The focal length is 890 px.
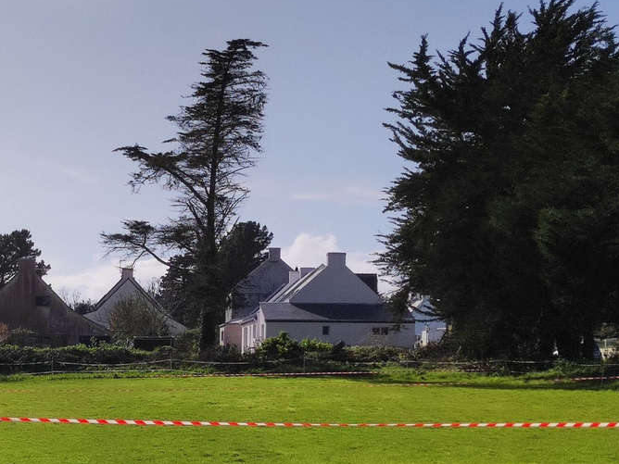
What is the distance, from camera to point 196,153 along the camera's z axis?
163 ft

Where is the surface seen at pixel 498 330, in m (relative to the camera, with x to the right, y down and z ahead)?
(8.23, 4.27, 38.71)

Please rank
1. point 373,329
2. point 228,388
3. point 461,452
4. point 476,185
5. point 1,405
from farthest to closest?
1. point 373,329
2. point 476,185
3. point 228,388
4. point 1,405
5. point 461,452

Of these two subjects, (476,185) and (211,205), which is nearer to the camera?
(476,185)

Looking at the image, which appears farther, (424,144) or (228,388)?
(424,144)

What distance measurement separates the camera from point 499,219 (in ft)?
116

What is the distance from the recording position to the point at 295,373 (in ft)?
137

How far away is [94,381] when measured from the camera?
124 ft

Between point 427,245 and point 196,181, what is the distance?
1557cm

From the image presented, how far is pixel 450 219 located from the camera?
128 feet

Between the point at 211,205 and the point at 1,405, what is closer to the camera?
the point at 1,405

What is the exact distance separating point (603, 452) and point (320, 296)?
2129 inches

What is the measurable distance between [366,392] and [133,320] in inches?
1859

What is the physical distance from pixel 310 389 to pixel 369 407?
8.20 m

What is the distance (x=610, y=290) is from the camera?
34971 millimetres

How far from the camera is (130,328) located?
240ft

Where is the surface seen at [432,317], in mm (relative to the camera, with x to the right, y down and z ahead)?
(6130, 4255, 44502)

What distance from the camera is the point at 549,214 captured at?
32.7 m

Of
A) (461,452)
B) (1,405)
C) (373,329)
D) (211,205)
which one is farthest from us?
(373,329)

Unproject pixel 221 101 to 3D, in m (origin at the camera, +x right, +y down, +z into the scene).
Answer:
(-4.86, -7.26, 49.58)

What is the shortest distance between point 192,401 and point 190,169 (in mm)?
26769

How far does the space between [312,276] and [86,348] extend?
2469cm

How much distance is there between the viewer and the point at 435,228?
40127 millimetres
